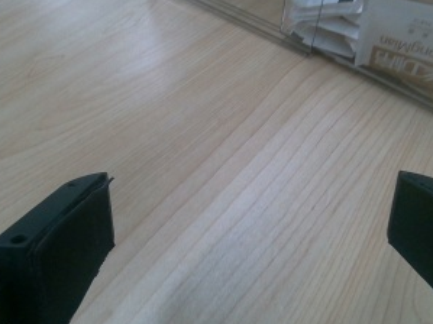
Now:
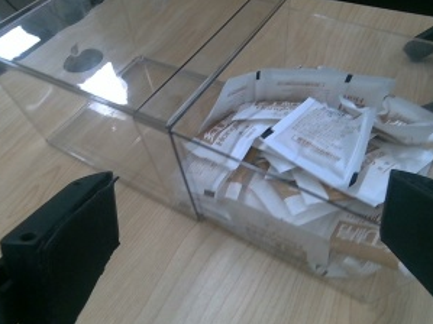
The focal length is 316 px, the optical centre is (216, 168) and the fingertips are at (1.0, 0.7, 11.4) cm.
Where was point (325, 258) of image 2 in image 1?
out of view
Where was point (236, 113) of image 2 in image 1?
out of view
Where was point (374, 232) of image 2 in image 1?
out of view
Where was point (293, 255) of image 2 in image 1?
[422, 81]
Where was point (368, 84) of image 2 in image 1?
out of view
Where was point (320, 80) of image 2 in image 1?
out of view
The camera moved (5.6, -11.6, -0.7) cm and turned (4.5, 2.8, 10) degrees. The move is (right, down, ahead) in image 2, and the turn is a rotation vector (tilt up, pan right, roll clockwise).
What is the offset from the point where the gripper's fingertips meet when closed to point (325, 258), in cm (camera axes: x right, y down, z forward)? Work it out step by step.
Same point in image 1: out of view, so can't triangulate
Estimated depth ≈ 19.0 cm
Right of the camera = (x - centre x) * depth / focal length = (325 - 216) * 19.0 / 316 = 6.6 cm
Down from the camera = (y - centre y) * depth / focal length = (258 - 168) * 19.0 / 316 = 5.4 cm
Offset = (right, down, depth) - fingertips = (6.6, 5.4, 19.0) - (1.0, 0.7, 11.4) = (5.6, 4.7, 7.6) cm
Between the fingers? no
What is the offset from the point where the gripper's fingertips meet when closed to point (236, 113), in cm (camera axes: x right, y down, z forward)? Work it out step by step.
Same point in image 1: out of view, so can't triangulate
Estimated depth ≈ 24.1 cm
Right of the camera = (x - centre x) * depth / focal length = (236 - 216) * 24.1 / 316 = 1.5 cm
Down from the camera = (y - centre y) * depth / focal length = (113 - 168) * 24.1 / 316 = -4.2 cm
Offset = (right, down, depth) - fingertips = (1.5, -4.2, 24.1) - (1.0, 0.7, 11.4) = (0.5, -4.9, 12.7) cm
Between the fingers? no
